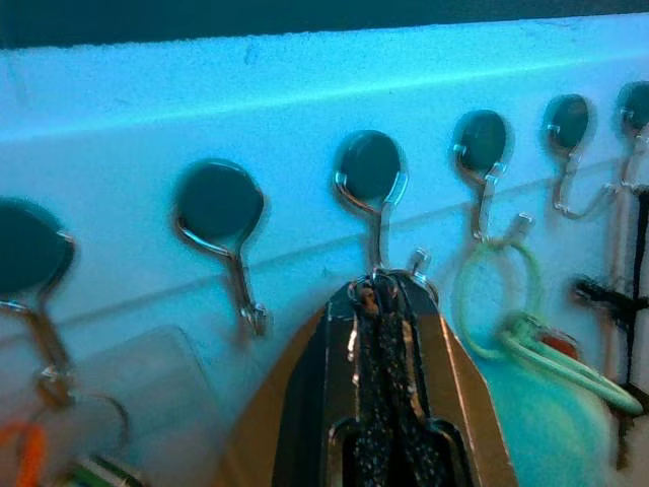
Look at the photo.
**Question:** Give me the range from the camera to point column 76, row 51.
A) 80 mm
B) 9 mm
C) 18 mm
D) 38 mm
**Answer:** A

**Question:** Depth comparison between point column 505, row 271 and point column 91, row 81: which is farther?
A) point column 91, row 81
B) point column 505, row 271
**Answer:** B

**Question:** Point column 578, row 387 — depth?
A) 114 mm
B) 64 mm
**Answer:** A

**Question:** Looking at this photo, what's the depth of point column 341, row 269?
A) 191 mm
B) 117 mm
**Answer:** B

**Question:** the camera and point column 301, row 315 more than 50 mm apart?
A) Yes
B) No
**Answer:** A

**Question:** Point column 455, row 428 is how far from the camera?
A) 191 mm
B) 63 mm
C) 109 mm
**Answer:** B

**Question:** How far is point column 455, row 428 from point column 341, row 269?
A) 32 mm
B) 214 mm
C) 114 mm
D) 60 mm
**Answer:** D

